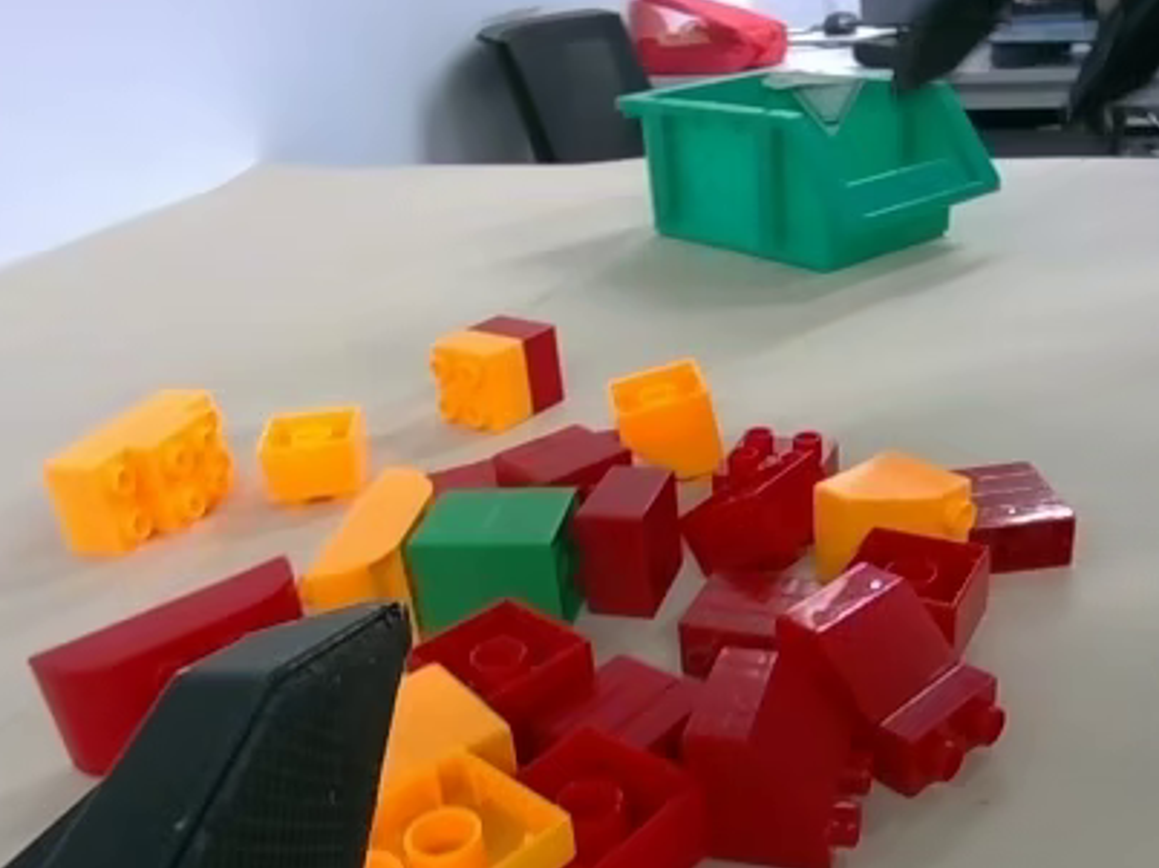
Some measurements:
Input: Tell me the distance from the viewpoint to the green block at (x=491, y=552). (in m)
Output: 0.274 metres
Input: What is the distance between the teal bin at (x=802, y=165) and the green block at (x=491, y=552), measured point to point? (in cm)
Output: 33.7 centimetres
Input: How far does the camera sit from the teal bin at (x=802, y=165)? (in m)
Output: 0.536 metres
